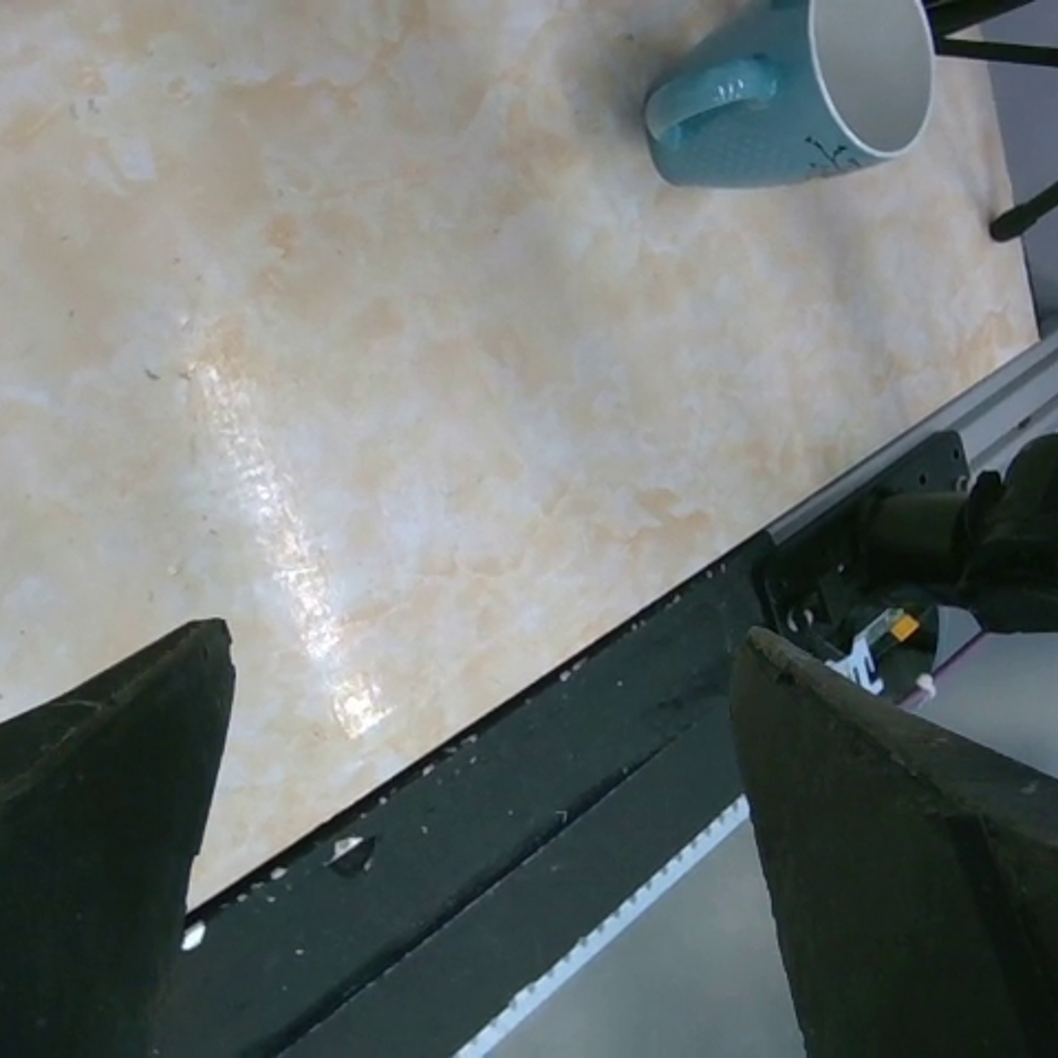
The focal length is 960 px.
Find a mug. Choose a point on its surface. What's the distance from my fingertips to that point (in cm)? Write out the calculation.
Where the fingertips would meet: at (471, 653), depth ≈ 14.9 cm
Mug: at (790, 104), depth ≈ 36.6 cm
Ahead = object depth - fingertip depth = 36.6 - 14.9 = 21.7 cm
Right of the fingertips ≈ 12.3 cm
Down from the fingertips ≈ -18.3 cm
Total distance = sqrt(ahead^2 + right^2 + down^2) = sqrt(21.7^2 + 12.3^2 + (-18.3)^2) = 30.9 cm
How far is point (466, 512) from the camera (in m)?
0.396
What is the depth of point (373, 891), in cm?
37.4
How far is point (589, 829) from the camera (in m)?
0.430
